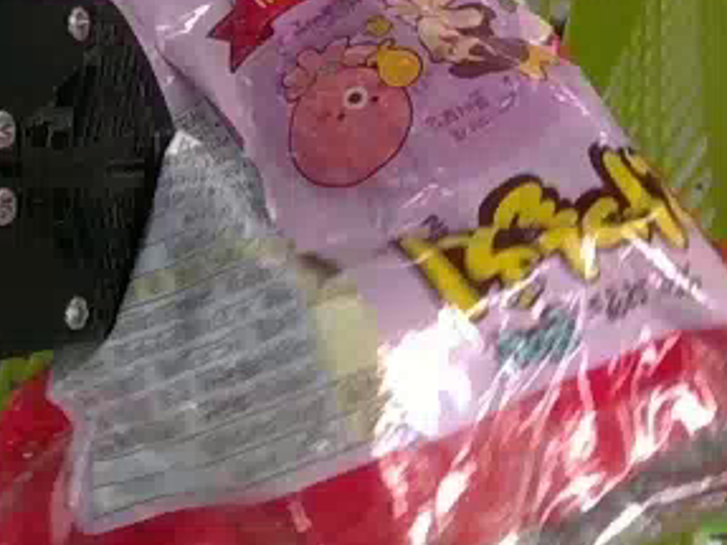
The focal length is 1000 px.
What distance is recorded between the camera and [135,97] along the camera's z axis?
0.553 feet

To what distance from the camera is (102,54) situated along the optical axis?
0.509 feet

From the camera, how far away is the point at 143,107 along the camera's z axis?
17.1 centimetres

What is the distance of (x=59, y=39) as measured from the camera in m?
0.144
